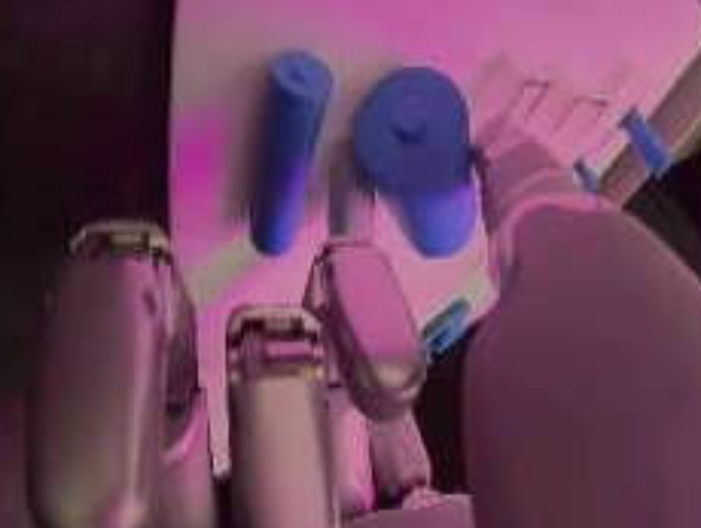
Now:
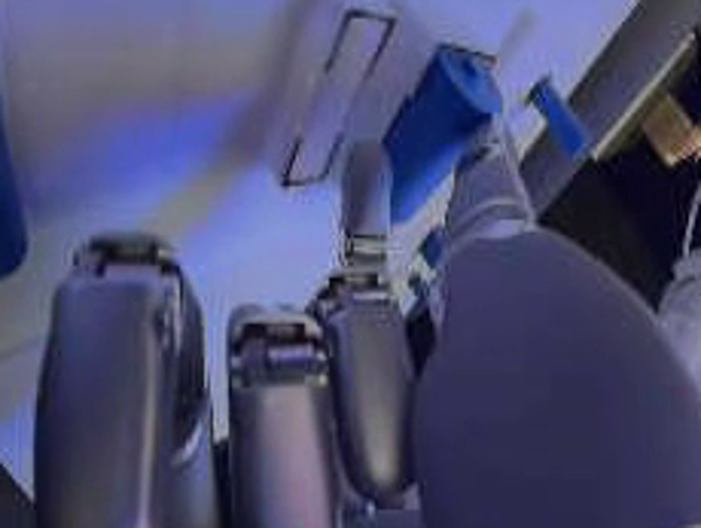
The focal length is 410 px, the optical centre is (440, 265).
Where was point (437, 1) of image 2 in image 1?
[567, 62]
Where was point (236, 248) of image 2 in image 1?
[399, 244]
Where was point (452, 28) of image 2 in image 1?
[574, 80]
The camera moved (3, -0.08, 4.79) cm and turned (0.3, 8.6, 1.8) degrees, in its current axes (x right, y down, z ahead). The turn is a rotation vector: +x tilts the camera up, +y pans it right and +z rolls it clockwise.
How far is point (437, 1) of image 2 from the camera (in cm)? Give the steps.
Same point in image 1: (567, 62)
Lens distortion: too large to triangulate
Depth ≈ 13.2 cm
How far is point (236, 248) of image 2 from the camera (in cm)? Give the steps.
Same point in image 1: (399, 244)
Lens distortion: too large to triangulate
Depth ≈ 15.1 cm
